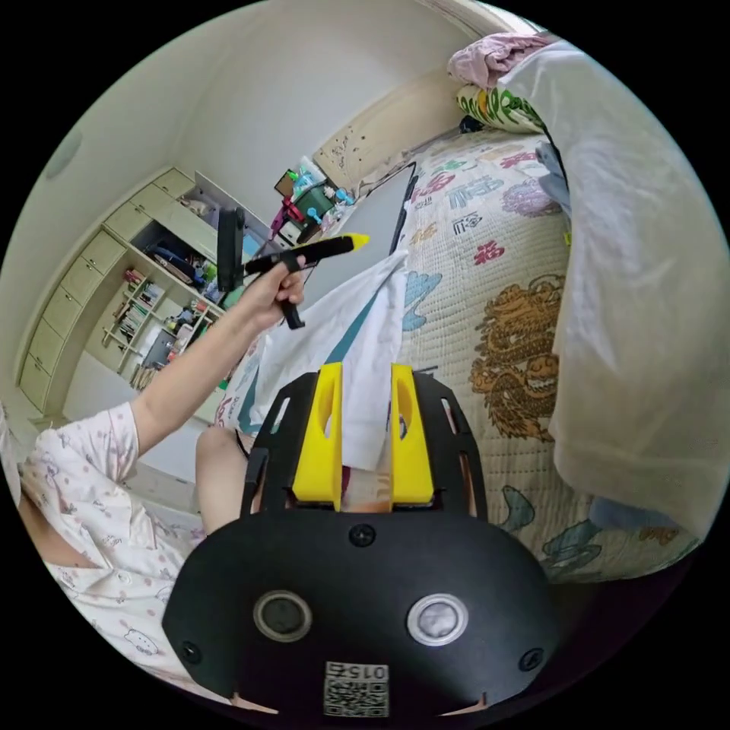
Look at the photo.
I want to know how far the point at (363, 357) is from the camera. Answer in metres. Roughly 0.428 metres from the viewpoint.
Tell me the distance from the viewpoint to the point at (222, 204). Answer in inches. Looks like 112.4 inches.
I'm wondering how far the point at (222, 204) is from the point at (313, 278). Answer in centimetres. Roughly 415.6 centimetres in a straight line.
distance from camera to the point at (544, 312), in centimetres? The camera is 23.5 centimetres from the point at (544, 312).
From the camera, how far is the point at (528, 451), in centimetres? Roughly 18.6 centimetres.
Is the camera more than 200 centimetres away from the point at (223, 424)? No
